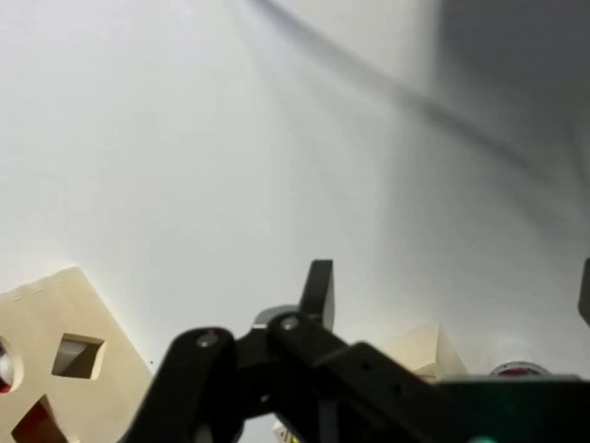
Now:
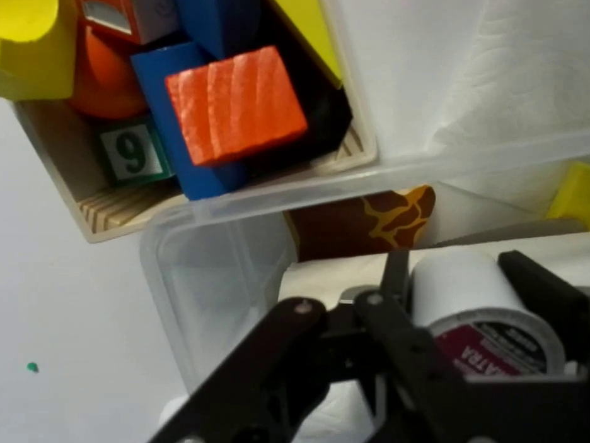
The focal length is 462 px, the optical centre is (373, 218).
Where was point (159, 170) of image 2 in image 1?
out of view
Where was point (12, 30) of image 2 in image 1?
out of view
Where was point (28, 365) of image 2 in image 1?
out of view
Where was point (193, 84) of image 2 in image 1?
out of view
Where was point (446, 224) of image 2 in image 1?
out of view
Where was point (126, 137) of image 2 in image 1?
out of view
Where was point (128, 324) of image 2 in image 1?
out of view
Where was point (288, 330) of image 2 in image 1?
on the gripper
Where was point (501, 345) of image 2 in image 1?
out of view
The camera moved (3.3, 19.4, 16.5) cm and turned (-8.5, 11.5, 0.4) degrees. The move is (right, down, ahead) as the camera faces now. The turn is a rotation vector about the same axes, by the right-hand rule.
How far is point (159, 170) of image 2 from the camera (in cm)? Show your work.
In image 1: out of view, so can't triangulate
Depth by eye ≈ 21.0 cm
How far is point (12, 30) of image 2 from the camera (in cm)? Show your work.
In image 1: out of view, so can't triangulate
Depth by eye ≈ 16.0 cm
